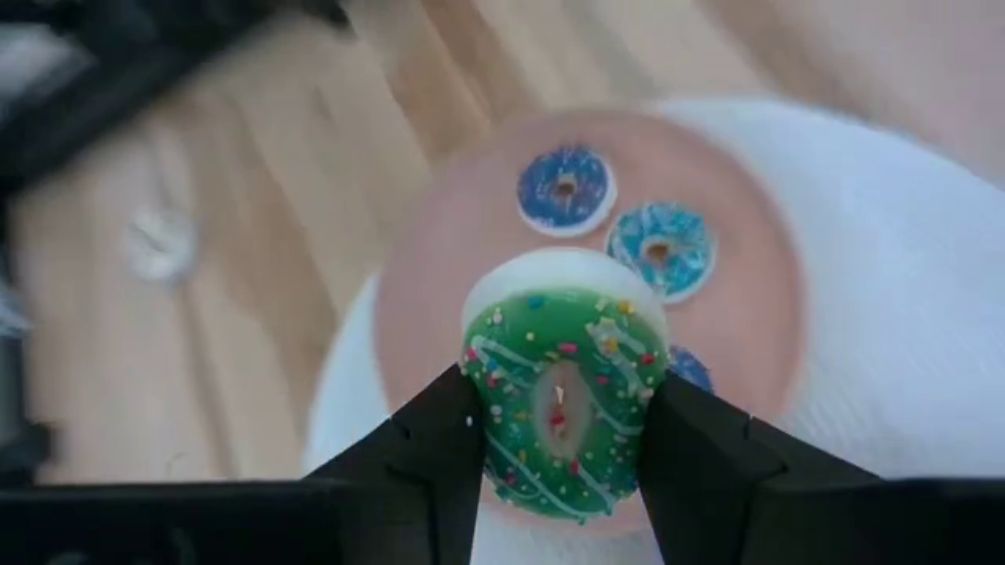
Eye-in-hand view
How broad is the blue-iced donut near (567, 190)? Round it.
5 centimeters
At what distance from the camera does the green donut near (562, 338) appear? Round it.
About 9 centimeters.
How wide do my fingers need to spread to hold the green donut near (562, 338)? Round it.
Close to 3 centimeters.
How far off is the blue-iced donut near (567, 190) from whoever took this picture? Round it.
About 25 centimeters.
